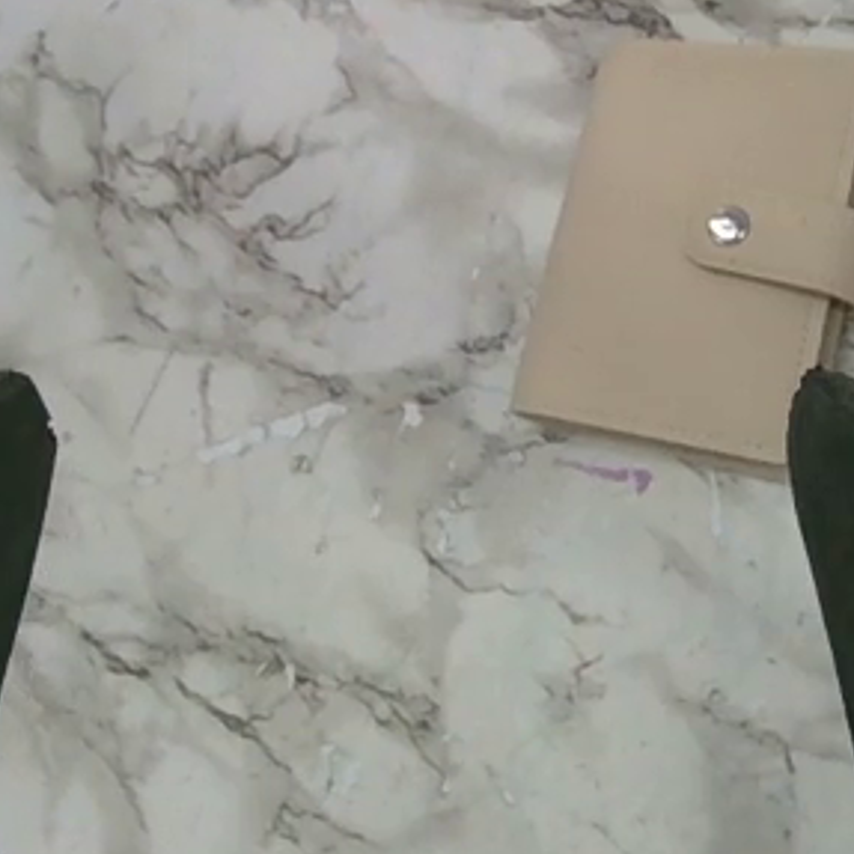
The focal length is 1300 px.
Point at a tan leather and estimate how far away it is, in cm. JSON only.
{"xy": [682, 325], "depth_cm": 31.6}
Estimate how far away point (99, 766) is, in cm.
37.1
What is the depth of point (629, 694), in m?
0.305
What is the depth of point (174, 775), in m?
0.357
